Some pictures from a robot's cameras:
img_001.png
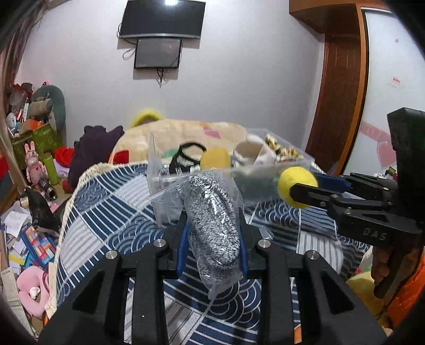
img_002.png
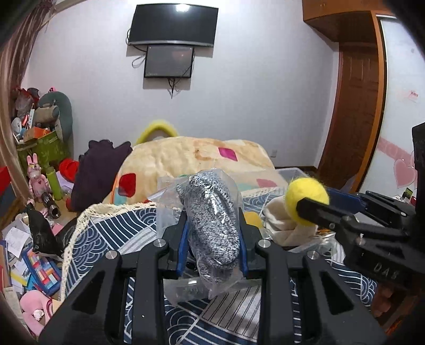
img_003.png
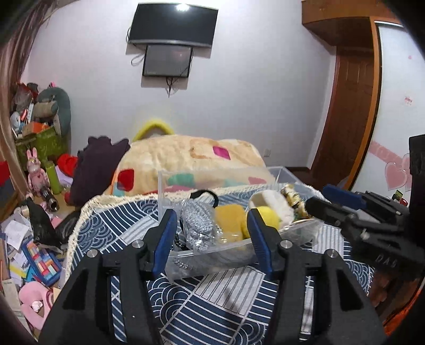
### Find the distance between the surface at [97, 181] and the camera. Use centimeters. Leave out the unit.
51.7

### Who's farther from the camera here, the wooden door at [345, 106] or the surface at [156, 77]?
wooden door at [345, 106]

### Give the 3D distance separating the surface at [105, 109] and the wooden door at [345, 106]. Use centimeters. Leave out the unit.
268.7

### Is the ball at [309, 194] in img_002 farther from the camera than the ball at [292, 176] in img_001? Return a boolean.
False

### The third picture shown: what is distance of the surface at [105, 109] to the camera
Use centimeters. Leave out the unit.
116.2

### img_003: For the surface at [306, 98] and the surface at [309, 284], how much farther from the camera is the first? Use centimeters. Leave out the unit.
149.8

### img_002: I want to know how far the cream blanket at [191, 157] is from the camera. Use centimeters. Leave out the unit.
66.1

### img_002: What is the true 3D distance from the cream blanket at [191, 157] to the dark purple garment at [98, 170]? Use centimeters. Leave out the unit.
38.8

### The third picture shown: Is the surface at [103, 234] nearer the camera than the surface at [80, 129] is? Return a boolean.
True

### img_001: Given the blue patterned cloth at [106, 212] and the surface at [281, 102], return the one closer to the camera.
blue patterned cloth at [106, 212]

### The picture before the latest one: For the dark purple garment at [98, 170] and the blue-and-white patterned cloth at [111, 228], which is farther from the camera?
dark purple garment

